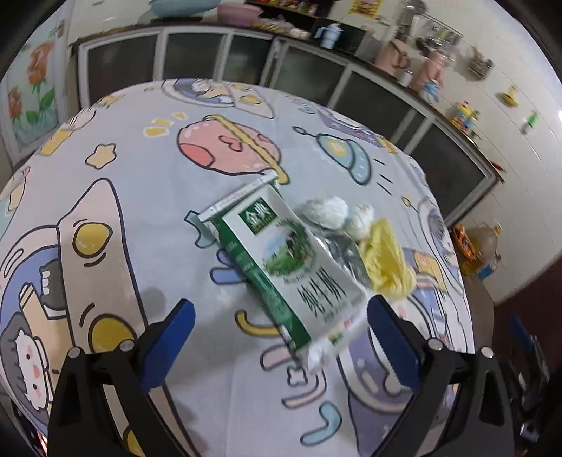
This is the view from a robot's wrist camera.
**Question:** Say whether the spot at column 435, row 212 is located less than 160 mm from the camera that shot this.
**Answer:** No.

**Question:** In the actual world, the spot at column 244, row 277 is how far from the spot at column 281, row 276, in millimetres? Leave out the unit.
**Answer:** 32

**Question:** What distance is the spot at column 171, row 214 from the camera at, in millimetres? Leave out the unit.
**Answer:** 195

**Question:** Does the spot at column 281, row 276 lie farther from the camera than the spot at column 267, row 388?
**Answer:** Yes.

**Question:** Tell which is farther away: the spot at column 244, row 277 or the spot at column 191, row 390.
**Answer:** spot at column 244, row 277

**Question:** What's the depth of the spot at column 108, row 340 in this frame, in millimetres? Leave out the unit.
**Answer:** 113

